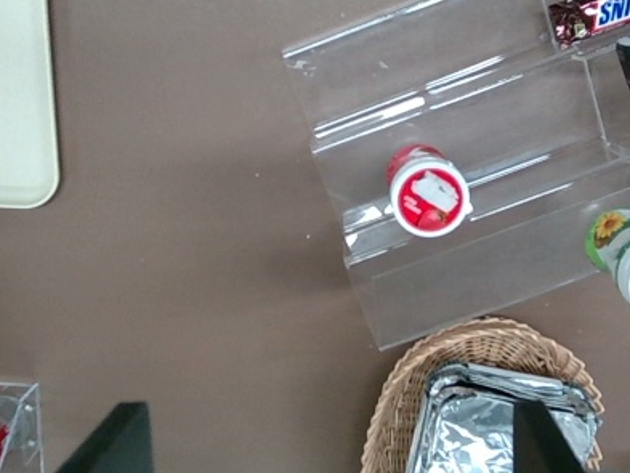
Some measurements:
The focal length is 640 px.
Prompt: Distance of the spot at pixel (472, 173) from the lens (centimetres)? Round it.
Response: Approximately 58 centimetres

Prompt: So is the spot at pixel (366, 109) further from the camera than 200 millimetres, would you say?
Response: Yes

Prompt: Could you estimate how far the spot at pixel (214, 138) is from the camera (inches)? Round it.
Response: Approximately 23 inches

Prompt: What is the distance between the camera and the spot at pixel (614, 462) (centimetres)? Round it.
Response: Approximately 66 centimetres

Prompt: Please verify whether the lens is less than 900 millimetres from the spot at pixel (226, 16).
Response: Yes

